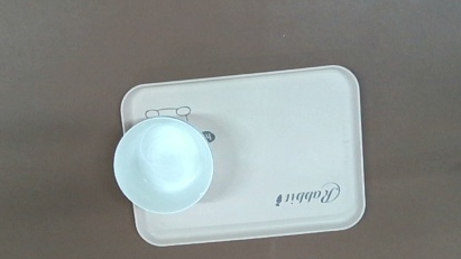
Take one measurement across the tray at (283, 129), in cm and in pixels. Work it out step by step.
Actual size ≈ 22.1 cm
Opposite edges: (237, 75), (253, 238)
Apparent size = √((253 − 237)² + (238 − 75)²) = 164 px
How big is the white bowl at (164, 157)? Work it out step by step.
Actual size ≈ 11.9 cm
Opposite edges: (113, 164), (212, 164)
Apparent size = 212 − 113 = 99 px
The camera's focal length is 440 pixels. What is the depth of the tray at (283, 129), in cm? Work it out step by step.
Depth = focal length × actual size ÷ apparent size = 440 × 22.1 ÷ 164 = 59.3 cm
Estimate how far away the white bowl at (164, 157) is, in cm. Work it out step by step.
Depth = focal length × actual size ÷ apparent size = 440 × 11.9 ÷ 99 = 52.9 cm
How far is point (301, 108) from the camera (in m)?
0.562
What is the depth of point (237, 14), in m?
0.549
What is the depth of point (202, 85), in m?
0.561
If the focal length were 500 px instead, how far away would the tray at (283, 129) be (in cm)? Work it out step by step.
Depth = focal length × actual size ÷ apparent size = 500 × 22.1 ÷ 164 = 67.4 cm
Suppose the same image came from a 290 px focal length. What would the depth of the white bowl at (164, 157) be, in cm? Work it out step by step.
Depth = focal length × actual size ÷ apparent size = 290 × 11.9 ÷ 99 = 34.9 cm
